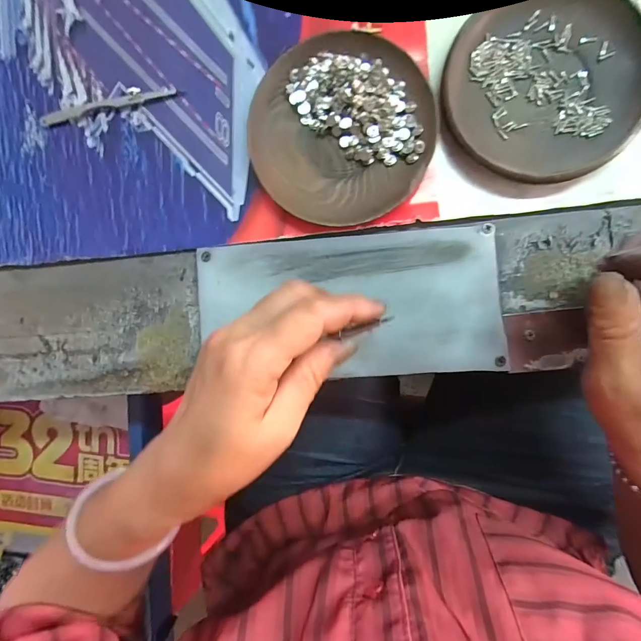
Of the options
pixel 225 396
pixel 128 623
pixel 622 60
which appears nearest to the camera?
pixel 225 396

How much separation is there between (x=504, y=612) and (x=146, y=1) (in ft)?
1.443

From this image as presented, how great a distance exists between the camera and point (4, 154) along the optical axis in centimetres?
27.0

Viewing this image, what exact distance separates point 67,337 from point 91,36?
0.719 feet

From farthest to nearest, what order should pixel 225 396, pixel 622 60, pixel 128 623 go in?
pixel 128 623 > pixel 622 60 > pixel 225 396

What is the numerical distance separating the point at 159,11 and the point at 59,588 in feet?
1.252

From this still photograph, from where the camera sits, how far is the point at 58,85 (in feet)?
0.858

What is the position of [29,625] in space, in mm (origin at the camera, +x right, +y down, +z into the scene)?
(-160, 168, 199)

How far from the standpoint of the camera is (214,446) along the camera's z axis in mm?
159

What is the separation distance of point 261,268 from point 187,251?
0.058 m

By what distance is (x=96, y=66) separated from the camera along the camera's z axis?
25.6 centimetres

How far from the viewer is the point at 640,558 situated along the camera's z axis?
26.9 centimetres

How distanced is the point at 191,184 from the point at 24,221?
0.134 meters

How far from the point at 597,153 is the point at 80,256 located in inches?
13.53

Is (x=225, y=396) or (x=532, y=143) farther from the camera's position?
(x=532, y=143)

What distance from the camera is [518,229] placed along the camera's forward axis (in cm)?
23.0

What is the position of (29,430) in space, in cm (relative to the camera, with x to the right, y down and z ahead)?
(-38.2, 14.5, 47.3)

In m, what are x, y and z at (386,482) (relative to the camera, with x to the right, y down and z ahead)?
(0.057, 0.139, 0.308)

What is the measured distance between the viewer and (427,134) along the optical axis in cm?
22.1

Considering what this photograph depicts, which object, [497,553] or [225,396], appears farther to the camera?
[497,553]

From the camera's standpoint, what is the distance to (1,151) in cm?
27.0

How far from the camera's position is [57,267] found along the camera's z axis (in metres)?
0.265

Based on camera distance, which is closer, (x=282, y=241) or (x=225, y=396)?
(x=225, y=396)
